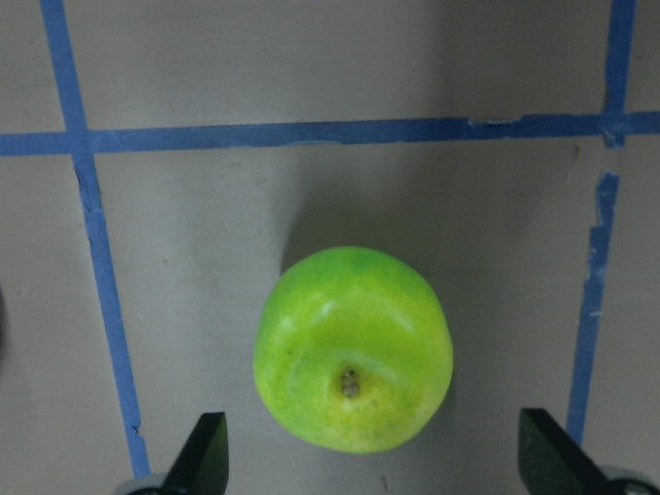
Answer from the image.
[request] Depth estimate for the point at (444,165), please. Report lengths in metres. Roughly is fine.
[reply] around 0.21 m
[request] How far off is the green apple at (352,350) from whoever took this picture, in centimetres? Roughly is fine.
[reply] around 18 cm
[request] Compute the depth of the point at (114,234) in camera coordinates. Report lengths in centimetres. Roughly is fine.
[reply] around 23 cm
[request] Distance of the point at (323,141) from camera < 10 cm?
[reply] no
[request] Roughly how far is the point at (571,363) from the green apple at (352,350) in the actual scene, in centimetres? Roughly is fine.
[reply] around 14 cm
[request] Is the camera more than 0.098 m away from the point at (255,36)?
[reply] yes
